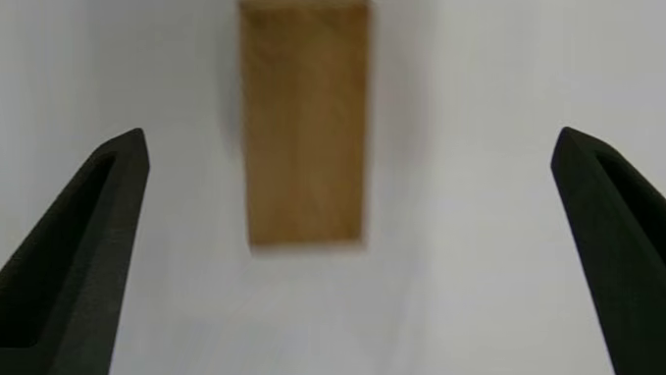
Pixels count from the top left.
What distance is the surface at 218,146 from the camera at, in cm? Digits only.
19.5
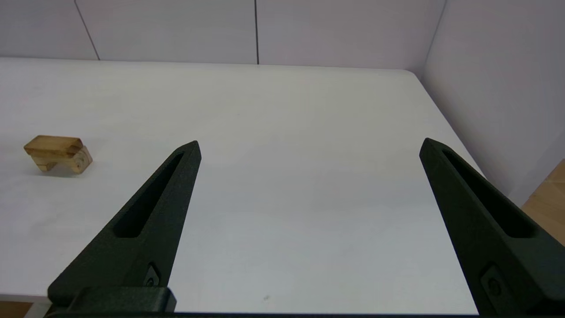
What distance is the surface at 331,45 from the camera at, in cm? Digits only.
62.2
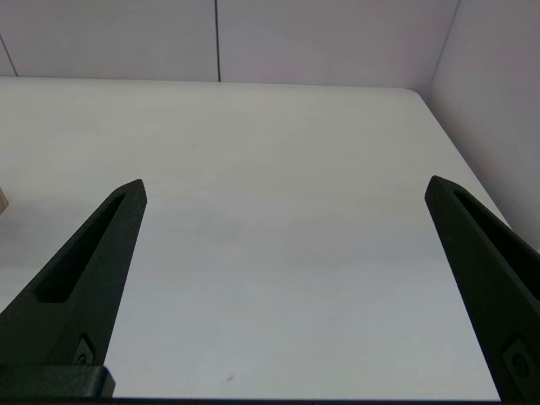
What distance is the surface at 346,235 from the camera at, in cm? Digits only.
36.1
